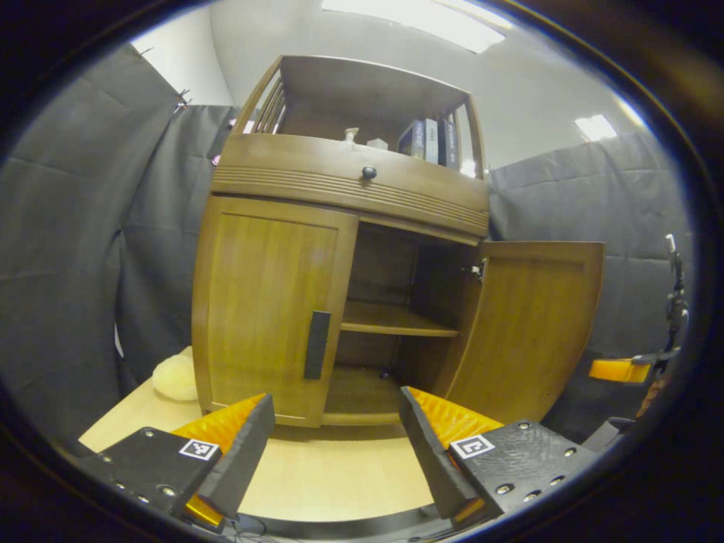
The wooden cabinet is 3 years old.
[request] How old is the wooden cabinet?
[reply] The wooden cabinet is 3 years old.
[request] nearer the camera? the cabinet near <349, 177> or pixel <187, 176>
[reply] The cabinet near <349, 177>.
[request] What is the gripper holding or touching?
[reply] The gripper doesn't appear to be holding anything.
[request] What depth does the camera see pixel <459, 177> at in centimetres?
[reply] ~40.2 centimeters.
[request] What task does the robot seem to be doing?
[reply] It seems to be opening or closing the doors of a wooden cabinet.
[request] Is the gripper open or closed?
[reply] The gripper is open, with a wide gap between its two fingers.
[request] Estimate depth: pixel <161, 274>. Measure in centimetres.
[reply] ~74.8 centimeters.
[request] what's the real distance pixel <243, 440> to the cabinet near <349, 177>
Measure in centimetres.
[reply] ~36.2 centimeters.
